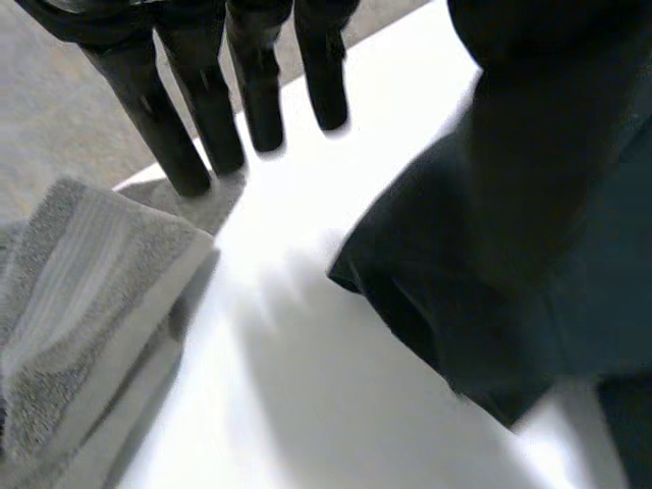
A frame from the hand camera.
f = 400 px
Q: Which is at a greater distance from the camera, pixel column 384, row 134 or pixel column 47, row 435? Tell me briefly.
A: Pixel column 384, row 134 is farther.
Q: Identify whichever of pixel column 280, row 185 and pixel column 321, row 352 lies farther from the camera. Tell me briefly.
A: Pixel column 280, row 185 is the farther one.
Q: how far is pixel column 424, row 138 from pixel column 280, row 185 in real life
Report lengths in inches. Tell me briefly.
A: Estimated: 5.2 inches.
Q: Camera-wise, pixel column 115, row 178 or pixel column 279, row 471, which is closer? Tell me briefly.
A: Pixel column 279, row 471 is in front.
